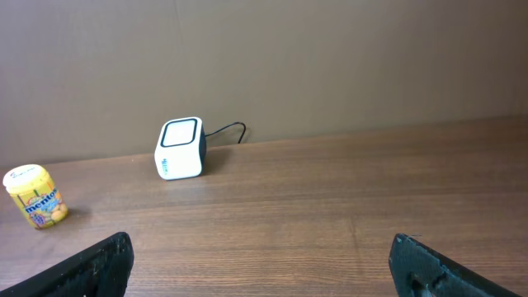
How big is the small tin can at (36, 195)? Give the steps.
Real size ≈ 11.0 cm
Edge pixels: (18, 166), (54, 224)
Size in the image = √((54 - 18)² + (224 - 166)²) = 68 px
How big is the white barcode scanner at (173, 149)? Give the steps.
Real size ≈ 9.8 cm
Edge pixels: (155, 152), (206, 145)
Size in the image = √((206 - 155)² + (152 - 145)²) = 51 px
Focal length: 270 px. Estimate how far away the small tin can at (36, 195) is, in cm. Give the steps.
Depth = focal length · real size / size in the image = 270 · 11.0 / 68 = 43.7 cm
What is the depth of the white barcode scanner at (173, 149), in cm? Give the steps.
Depth = focal length · real size / size in the image = 270 · 9.8 / 51 = 51.9 cm
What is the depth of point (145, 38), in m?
0.58
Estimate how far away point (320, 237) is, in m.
0.34
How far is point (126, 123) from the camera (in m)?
0.67
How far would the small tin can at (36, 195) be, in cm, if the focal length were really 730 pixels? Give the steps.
Depth = focal length · real size / size in the image = 730 · 11.0 / 68 = 118.1 cm
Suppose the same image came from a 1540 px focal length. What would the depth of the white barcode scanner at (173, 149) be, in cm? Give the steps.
Depth = focal length · real size / size in the image = 1540 · 9.8 / 51 = 295.9 cm
